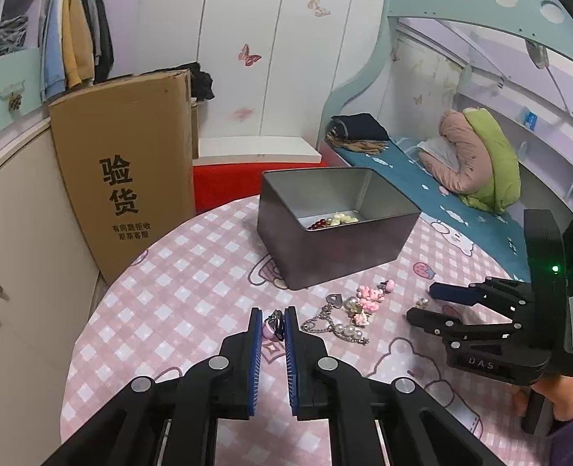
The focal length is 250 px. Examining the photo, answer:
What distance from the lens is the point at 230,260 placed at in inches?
9.34

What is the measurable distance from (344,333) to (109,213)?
87.6 cm

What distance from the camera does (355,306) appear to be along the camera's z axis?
0.676 ft

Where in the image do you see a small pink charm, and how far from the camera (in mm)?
(270, 332), 128 mm

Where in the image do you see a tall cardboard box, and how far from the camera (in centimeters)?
(127, 170), 66.5 centimeters

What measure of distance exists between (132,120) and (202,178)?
58.1 cm

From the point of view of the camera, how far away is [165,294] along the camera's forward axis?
0.639ft

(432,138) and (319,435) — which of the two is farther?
(432,138)

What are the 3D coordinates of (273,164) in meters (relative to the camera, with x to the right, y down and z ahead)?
(-0.065, -0.348, 1.246)

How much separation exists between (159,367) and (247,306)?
88 millimetres

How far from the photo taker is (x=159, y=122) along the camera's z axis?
60.4 centimetres

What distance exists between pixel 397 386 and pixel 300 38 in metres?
1.566

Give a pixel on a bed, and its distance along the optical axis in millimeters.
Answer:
(434,185), 1257 millimeters

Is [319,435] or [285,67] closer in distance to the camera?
[319,435]

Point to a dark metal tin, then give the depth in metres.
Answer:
(339, 240), 0.198 metres

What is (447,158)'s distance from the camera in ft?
4.182

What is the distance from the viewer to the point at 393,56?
1.272m

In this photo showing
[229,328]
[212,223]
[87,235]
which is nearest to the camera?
[229,328]

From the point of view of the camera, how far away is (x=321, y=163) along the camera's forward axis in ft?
4.439

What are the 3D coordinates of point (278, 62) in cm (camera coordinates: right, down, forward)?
(-3.1, -97.0, 119.4)

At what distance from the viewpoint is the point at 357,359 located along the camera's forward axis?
6.89 inches
